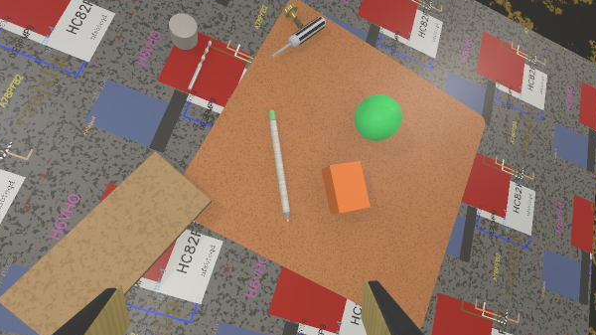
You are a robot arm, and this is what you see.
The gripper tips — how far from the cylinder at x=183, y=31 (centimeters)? 34 centimeters
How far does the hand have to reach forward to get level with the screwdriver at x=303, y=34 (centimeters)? 35 centimeters
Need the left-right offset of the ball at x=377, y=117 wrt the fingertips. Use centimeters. right by 13 centimeters
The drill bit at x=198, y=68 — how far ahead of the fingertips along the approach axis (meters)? 0.31 meters
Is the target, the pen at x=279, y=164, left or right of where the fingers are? right
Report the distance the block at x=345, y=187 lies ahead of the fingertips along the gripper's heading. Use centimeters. 26 centimeters
